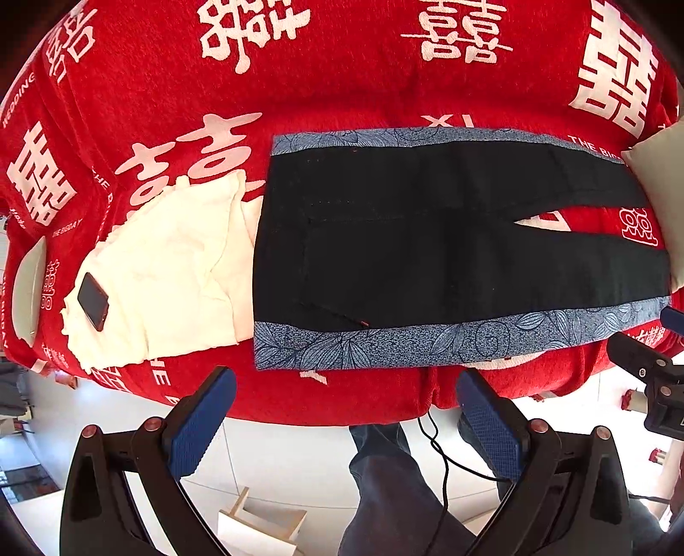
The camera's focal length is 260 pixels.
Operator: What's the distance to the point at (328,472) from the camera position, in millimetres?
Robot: 841 mm, roughly.
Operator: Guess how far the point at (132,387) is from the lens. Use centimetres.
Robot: Roughly 36.3 cm from the viewpoint.
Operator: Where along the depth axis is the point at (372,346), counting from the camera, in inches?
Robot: About 12.0 in.
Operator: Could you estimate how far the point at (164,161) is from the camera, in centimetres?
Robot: Maybe 39.4 cm.
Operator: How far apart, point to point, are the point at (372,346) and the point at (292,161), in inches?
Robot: About 11.7 in.
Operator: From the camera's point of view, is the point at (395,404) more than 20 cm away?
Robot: Yes.
